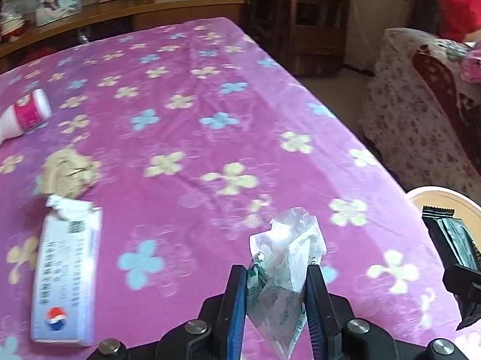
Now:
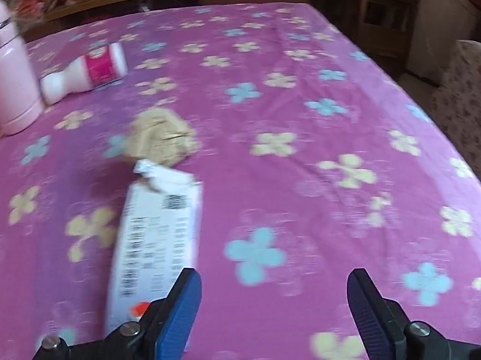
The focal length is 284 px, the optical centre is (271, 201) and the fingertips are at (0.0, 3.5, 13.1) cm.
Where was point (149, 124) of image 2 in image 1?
[55, 165]
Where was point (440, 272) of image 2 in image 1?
[322, 264]
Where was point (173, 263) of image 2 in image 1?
[74, 276]
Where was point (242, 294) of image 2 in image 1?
[130, 297]
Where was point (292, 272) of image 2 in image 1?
[170, 276]
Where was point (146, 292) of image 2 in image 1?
[56, 299]
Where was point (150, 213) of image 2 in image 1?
[59, 238]
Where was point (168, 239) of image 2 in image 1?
[70, 257]
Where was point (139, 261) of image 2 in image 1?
[51, 276]
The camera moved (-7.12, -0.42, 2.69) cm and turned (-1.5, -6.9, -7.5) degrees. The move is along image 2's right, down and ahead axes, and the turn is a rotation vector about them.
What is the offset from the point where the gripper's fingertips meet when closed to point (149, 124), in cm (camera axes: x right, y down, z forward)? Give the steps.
In image 1: (55, 165)
Lens distortion: too large to triangulate
Depth by eye ≈ 19.0 cm
Right of the camera ≈ -9.1 cm
Down from the camera ≈ -5.6 cm
From the fingertips = (right, down, depth) − fingertips = (-9.1, -5.6, 19.0) − (0.0, 3.5, 13.1) = (-9.1, -9.1, 5.9) cm
Is that point where the fingertips would close? no
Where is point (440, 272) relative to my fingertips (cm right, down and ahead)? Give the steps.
In image 1: (322, 264)
Lens distortion: too large to triangulate
Depth by eye ≈ 19.1 cm
Right of the camera ≈ 13.3 cm
Down from the camera ≈ 5.6 cm
From the fingertips = (right, down, depth) − fingertips = (13.3, 5.6, 19.1) − (0.0, 3.5, 13.1) = (13.3, 2.1, 6.0) cm
Is that point where the fingertips would close? no
